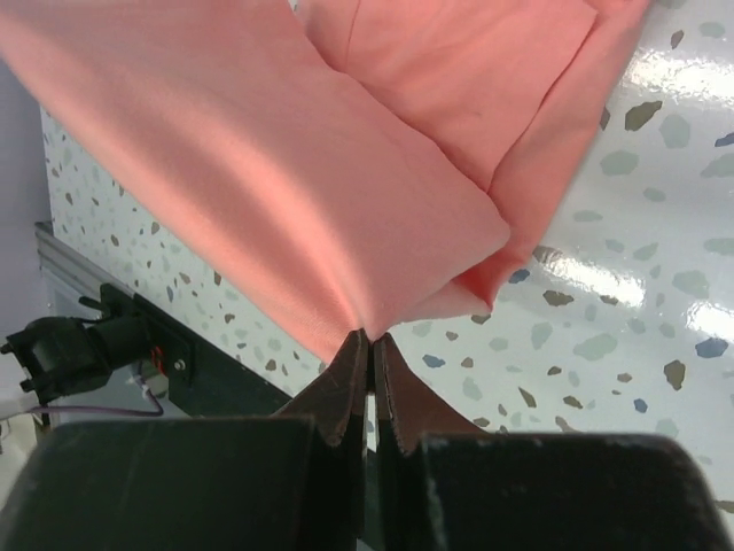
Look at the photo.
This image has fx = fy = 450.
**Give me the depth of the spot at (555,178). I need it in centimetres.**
Maybe 27.2 centimetres.

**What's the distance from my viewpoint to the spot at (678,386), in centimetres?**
Looks like 27.7 centimetres.

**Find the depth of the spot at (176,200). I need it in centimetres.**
Its depth is about 15.7 centimetres.

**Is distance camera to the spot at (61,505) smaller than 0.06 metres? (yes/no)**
yes

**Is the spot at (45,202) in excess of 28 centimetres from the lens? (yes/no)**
yes

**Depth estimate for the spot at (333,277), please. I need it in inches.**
Its depth is about 5.7 inches.

